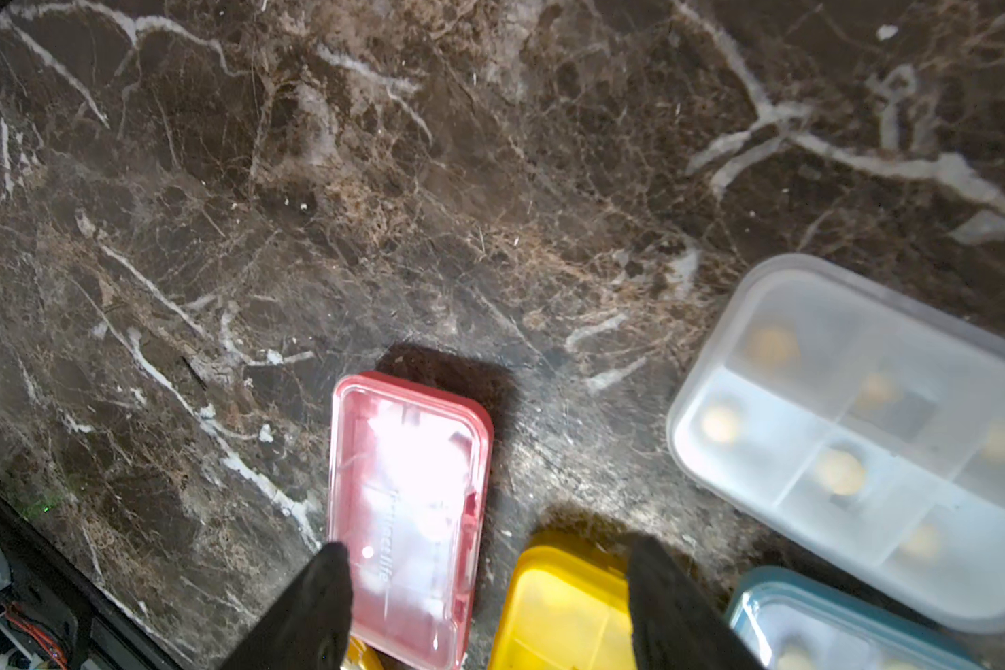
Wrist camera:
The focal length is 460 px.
Query: How far from the camera would you say the red box at column 411, row 435 is? Use mm. Roughly is fine. Number only.
Result: 170
Query: Estimate the camera's range to the yellow box at column 561, row 668. Use mm. Roughly is fine. Number only.
Result: 167
Query: Roughly how far is the yellow box at column 561, row 668 from the red box at column 411, row 435 in the actual scene? Use mm. Roughly is fine. Number only.
Result: 96
